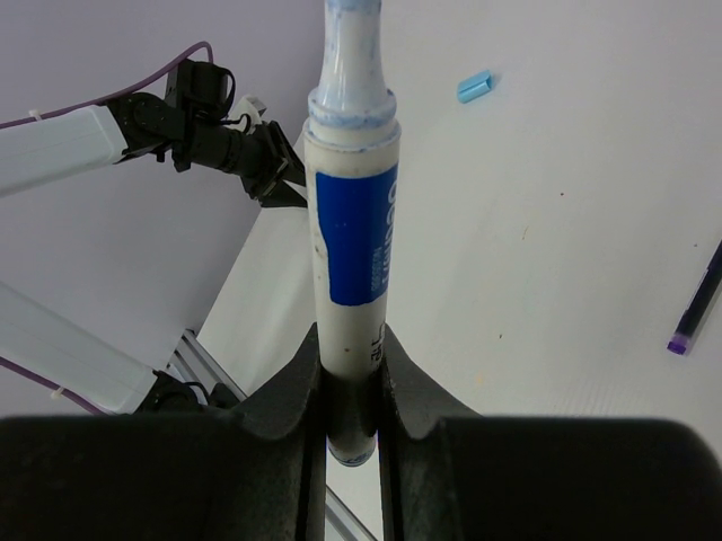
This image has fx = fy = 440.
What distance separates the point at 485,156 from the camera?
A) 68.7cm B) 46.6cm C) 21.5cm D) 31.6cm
B) 46.6cm

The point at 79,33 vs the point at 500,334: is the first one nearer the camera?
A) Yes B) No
B) No

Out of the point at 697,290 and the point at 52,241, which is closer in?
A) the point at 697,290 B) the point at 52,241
A) the point at 697,290

